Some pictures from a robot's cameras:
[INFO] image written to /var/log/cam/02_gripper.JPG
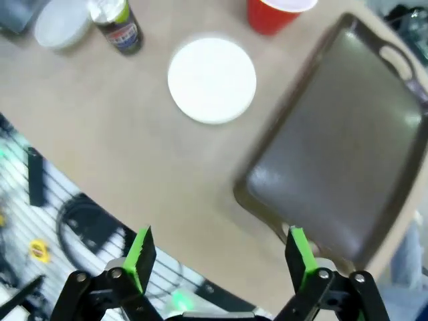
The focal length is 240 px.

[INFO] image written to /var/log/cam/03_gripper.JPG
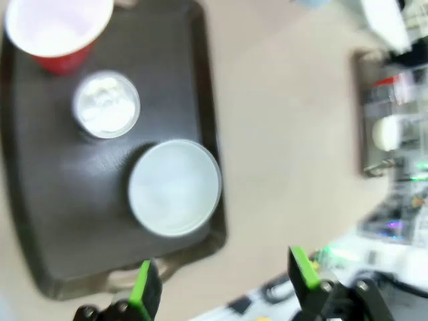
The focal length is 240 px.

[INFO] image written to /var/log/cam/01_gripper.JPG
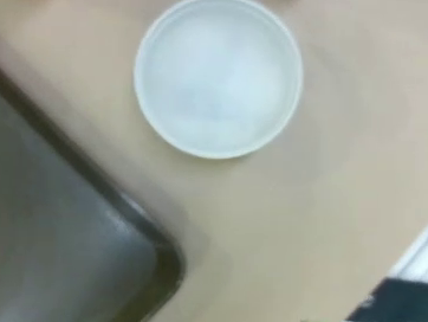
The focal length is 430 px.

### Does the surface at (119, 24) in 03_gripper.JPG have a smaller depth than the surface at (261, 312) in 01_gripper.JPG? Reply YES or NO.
YES.

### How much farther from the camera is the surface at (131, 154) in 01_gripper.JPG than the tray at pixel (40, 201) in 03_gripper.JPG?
8.7 cm.

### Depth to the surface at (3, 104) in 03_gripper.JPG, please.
19.7 cm.

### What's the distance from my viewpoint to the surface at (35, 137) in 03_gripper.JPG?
22.8 cm.

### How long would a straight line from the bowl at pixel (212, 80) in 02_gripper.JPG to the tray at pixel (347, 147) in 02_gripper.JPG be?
24.0 cm.

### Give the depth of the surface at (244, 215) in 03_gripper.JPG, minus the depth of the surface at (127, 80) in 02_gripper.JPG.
5.3 cm.

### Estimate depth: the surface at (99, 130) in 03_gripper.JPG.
26.5 cm.

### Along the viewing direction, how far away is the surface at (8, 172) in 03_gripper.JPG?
20.8 cm.

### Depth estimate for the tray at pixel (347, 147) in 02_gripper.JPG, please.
35.8 cm.

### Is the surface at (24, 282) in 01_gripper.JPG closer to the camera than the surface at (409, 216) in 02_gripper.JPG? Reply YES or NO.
YES.

